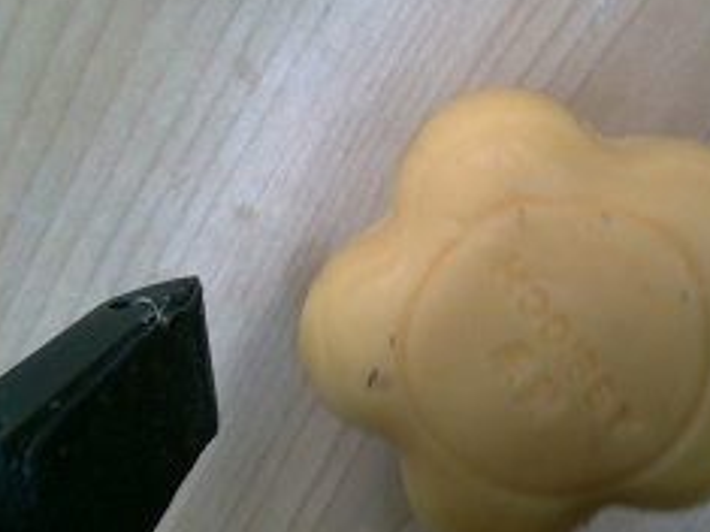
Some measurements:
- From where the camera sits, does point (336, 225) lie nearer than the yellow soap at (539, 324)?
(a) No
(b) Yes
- (a)
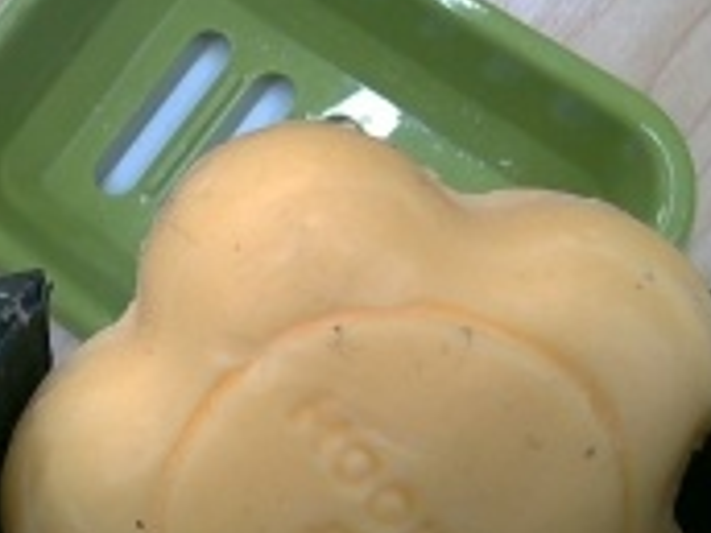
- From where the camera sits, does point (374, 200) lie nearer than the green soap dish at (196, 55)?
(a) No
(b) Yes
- (b)
